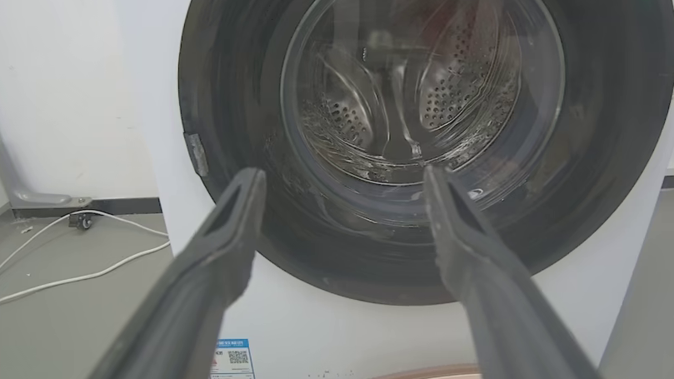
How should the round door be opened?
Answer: Pull gently on its edge at the handle side and let it swing on its hinge without forcing it.
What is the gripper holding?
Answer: The gripper doesn't appear to be holding anything; its fingers are open.
how far away is the point at (x=305, y=364) from the camera in this shot
[mm] Return JSON.
Answer: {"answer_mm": 632}
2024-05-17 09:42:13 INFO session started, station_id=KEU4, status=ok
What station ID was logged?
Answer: The logged station ID is KEU4.
What's the camera depth reading for the washing machine door seen at (x=426, y=82) (mm)? Return JSON.
Answer: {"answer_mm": 475}
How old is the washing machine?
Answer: Can't tell from the photo.
How far apart, point to point, are the point at (x=180, y=4) and the washing machine door seen at (x=426, y=82) (mm)? Return JSON.
Answer: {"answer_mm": 279}
